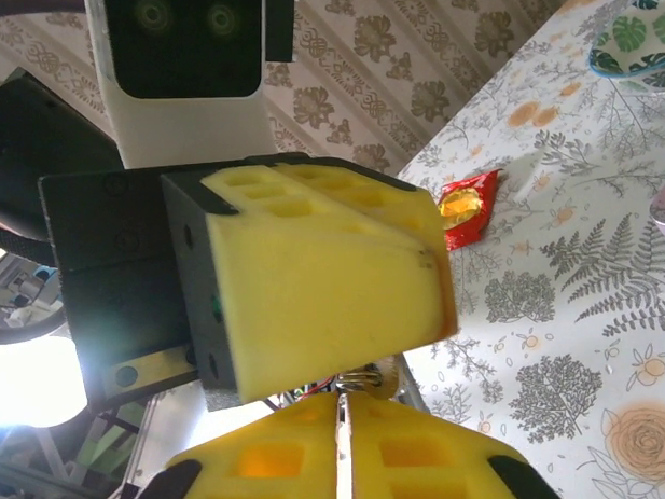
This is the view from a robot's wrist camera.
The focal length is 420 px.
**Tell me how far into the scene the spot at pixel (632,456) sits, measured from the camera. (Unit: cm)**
The depth is 22.6 centimetres.

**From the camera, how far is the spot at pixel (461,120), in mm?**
The spot at pixel (461,120) sits about 613 millimetres away.

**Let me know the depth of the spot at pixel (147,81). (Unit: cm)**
About 11.4 centimetres from the camera.

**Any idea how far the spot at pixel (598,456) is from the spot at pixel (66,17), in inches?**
I'd say 30.6 inches.

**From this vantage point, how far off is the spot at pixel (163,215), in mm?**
115 millimetres.

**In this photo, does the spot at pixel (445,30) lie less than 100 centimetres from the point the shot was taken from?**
Yes.

